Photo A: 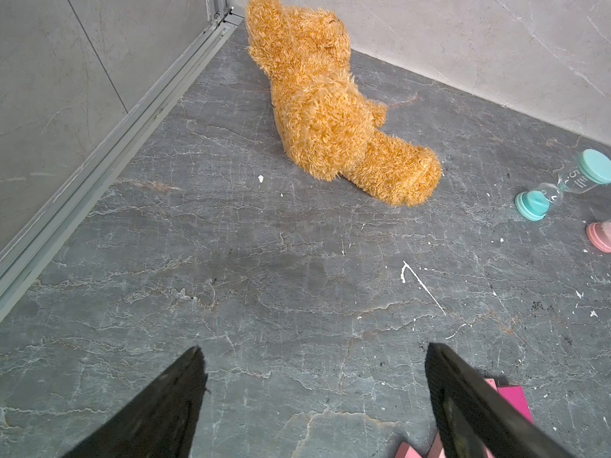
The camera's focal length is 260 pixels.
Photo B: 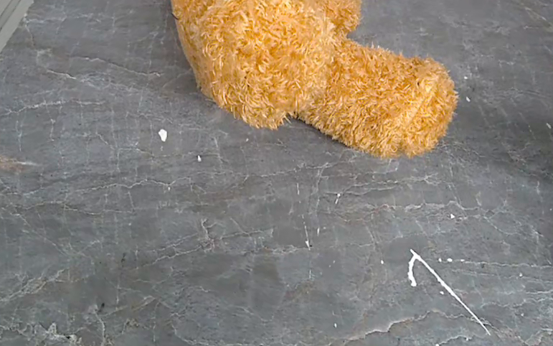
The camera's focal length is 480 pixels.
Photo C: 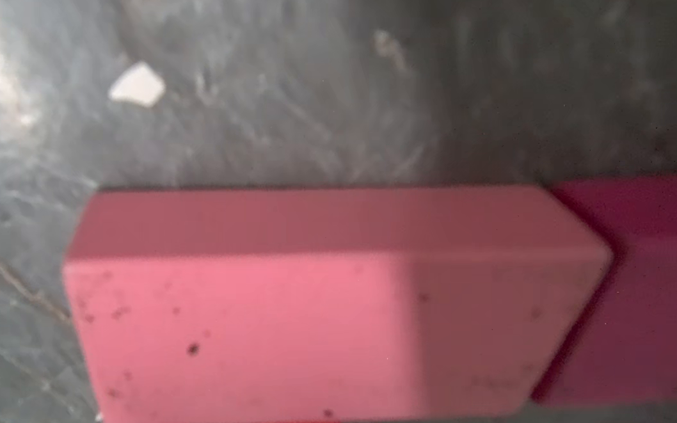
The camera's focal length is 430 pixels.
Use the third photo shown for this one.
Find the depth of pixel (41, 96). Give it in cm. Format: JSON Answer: {"value_cm": 4.4}
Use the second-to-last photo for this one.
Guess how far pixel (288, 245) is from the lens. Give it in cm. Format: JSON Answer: {"value_cm": 33.1}
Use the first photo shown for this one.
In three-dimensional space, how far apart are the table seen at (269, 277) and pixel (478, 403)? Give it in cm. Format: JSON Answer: {"value_cm": 22.8}
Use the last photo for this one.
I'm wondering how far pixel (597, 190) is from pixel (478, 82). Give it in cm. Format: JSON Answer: {"value_cm": 2.2}
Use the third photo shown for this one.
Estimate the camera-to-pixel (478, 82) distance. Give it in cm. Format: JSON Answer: {"value_cm": 5.7}
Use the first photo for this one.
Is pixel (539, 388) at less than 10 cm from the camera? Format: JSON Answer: {"value": false}
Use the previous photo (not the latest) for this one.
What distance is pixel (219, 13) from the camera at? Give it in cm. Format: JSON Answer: {"value_cm": 22.4}
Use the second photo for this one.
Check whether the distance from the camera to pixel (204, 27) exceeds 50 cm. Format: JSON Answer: {"value": false}
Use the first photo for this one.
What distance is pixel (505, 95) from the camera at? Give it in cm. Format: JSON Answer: {"value_cm": 46.3}
